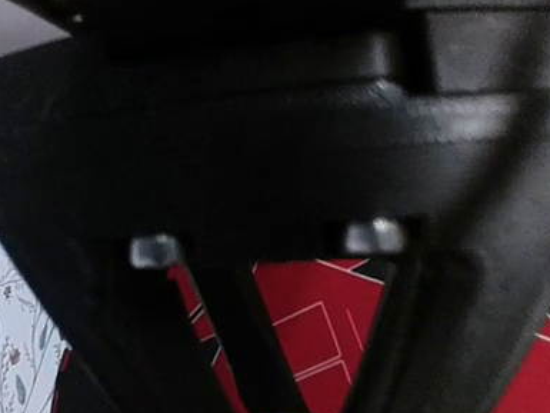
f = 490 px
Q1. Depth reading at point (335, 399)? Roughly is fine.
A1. Approx. 25 cm.

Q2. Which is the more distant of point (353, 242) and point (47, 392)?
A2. Point (47, 392).

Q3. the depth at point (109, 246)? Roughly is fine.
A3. Approx. 5 cm.

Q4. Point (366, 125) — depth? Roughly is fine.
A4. Approx. 4 cm.

